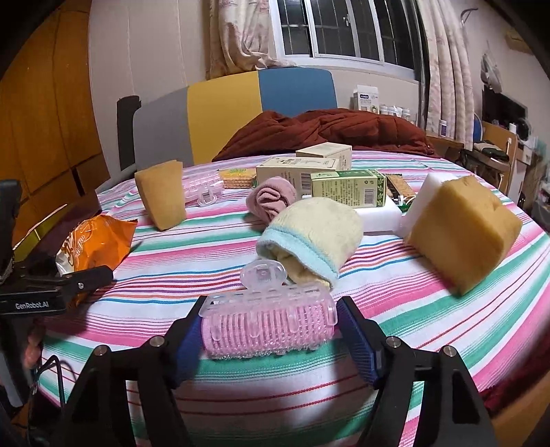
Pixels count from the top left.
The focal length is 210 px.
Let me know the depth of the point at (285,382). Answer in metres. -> 0.09 m
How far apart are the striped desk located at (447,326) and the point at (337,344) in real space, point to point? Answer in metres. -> 0.08 m
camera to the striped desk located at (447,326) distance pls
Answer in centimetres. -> 9 cm
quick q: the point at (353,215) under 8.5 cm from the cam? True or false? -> false
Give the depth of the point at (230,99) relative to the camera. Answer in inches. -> 33 in
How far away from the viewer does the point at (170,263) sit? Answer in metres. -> 0.18 m
